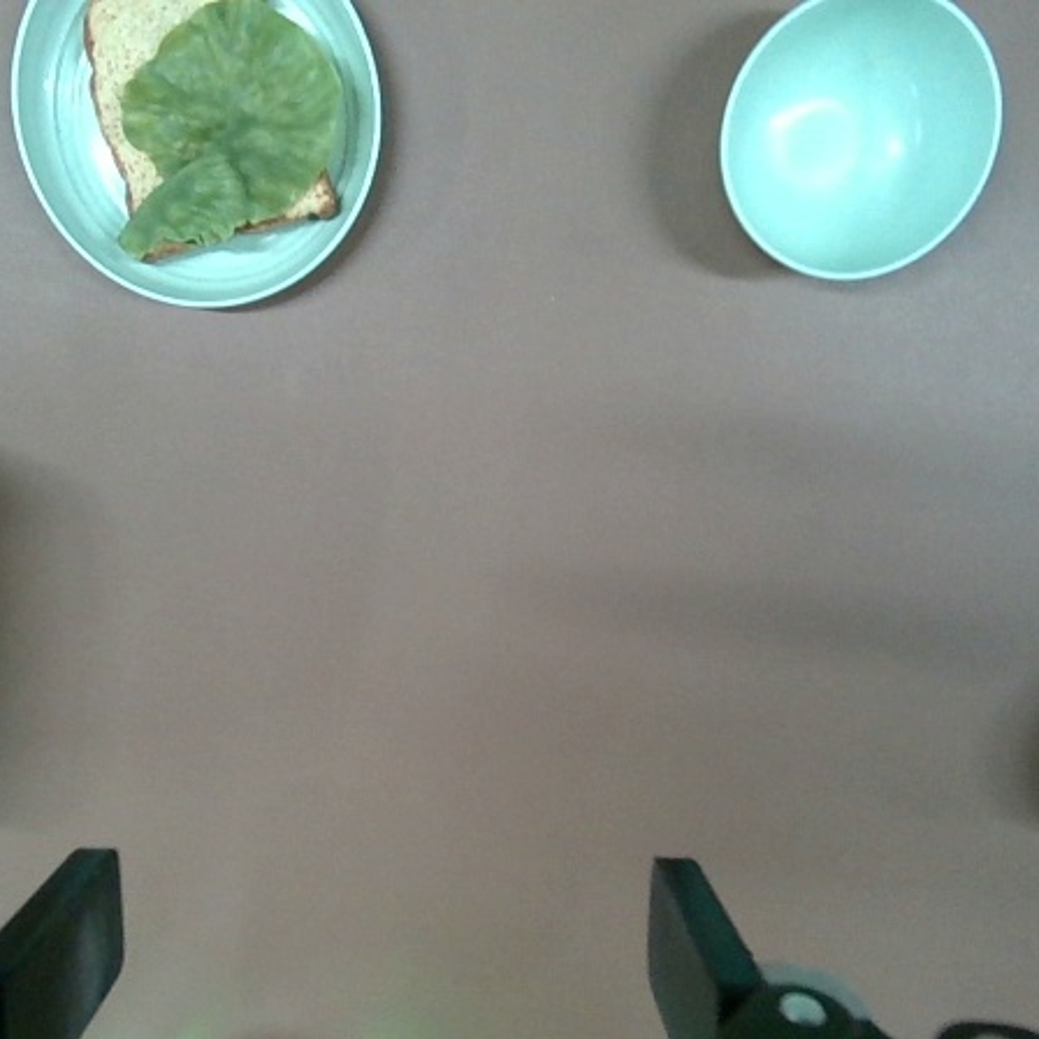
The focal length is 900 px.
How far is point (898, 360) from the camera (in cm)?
52.2
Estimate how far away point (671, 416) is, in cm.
53.7
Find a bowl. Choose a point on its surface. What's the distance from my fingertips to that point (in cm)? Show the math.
Where the fingertips would meet: at (387, 906), depth ~ 16.4 cm
Bowl: at (861, 128), depth ~ 47.9 cm
Forward = object depth - fingertip depth = 47.9 - 16.4 = 31.5 cm
Right of the fingertips ~ 23.5 cm
Down from the fingertips ~ -29.8 cm
Straight-line distance = sqrt(forward**2 + right**2 + down**2) = sqrt(31.5**2 + 23.5**2 + (-29.8)**2) = 49.3 cm
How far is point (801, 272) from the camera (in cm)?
51.1
